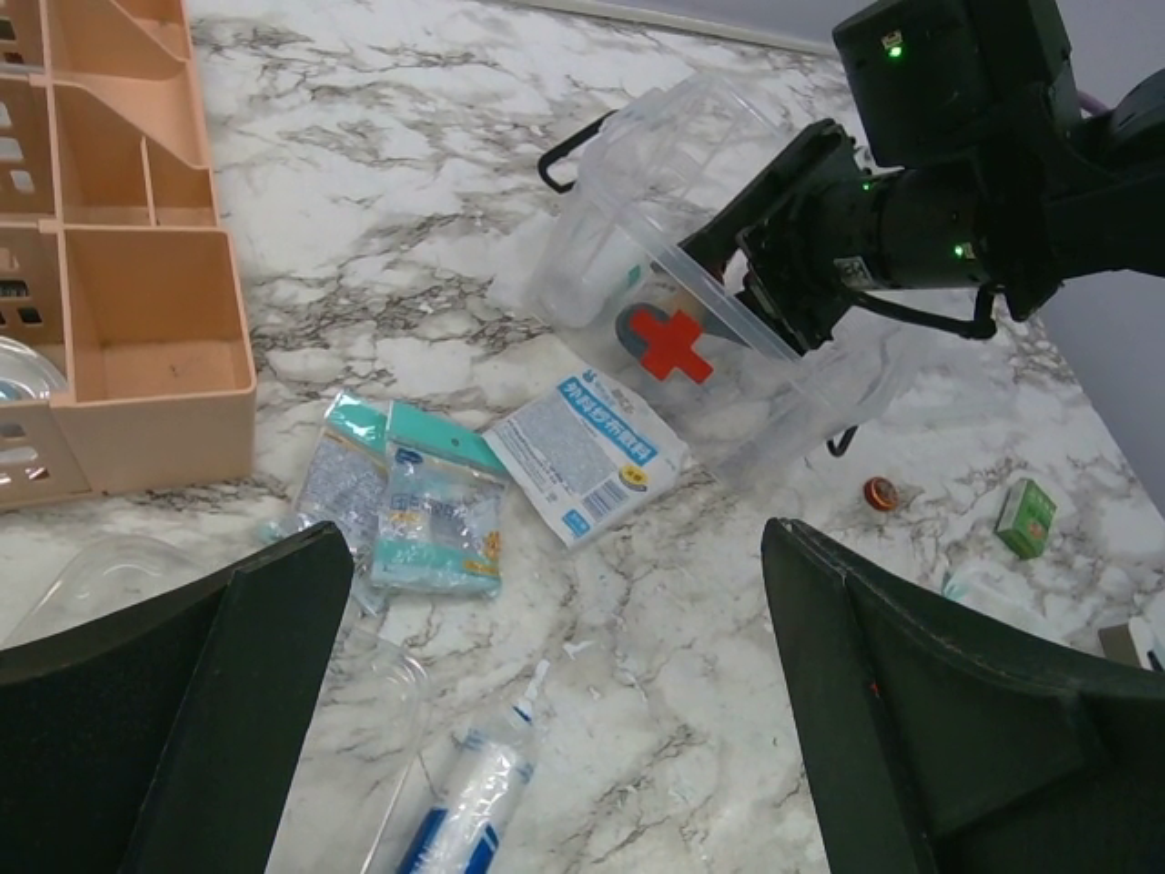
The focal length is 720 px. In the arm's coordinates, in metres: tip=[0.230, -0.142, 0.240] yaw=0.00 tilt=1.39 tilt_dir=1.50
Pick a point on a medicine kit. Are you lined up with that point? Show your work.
Medicine kit: pixel (610, 219)
Where the gripper would land if it went straight down: (391, 704)
Offset right in the image ≈ 0.070 m
Offset up in the image ≈ 0.235 m
Image right, in the arm's axes = (cos(yaw), sin(yaw)) = (cos(0.00), sin(0.00)) = (1.000, 0.000)
Image up, in the arm's axes = (-sin(yaw), cos(yaw)) = (0.000, 1.000)
Move = offset right × image right + offset up × image up = 0.070 × (1.000, 0.000) + 0.235 × (0.000, 1.000) = (0.070, 0.235) m
New position = tip + move = (0.230, -0.142) + (0.070, 0.235) = (0.300, 0.093) m
Length of the move = √(0.070² + 0.235²) = 0.245 m
Lined up (within 0.02 m)? 0.245 ≥ 0.02, so no
